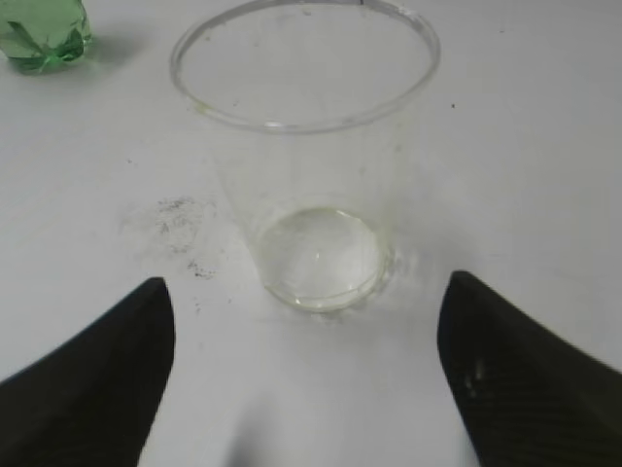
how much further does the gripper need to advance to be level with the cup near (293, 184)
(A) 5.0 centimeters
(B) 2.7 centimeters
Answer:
B
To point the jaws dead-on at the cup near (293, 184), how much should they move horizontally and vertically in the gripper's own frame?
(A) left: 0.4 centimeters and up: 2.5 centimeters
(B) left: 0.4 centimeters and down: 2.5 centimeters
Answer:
A
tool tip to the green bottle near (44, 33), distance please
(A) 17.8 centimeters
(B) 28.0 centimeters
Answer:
B
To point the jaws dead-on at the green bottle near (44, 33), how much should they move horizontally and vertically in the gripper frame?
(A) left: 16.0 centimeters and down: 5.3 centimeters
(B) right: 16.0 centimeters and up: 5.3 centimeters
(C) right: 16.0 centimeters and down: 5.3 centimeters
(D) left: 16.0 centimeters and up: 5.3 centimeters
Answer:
D
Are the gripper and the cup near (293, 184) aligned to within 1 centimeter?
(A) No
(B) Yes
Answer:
A
